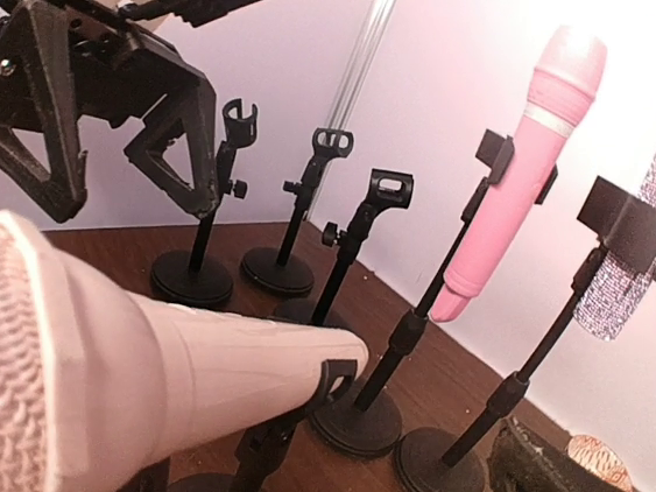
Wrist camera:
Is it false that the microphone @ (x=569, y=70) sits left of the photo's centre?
Yes

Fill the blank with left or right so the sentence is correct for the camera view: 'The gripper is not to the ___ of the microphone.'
Right

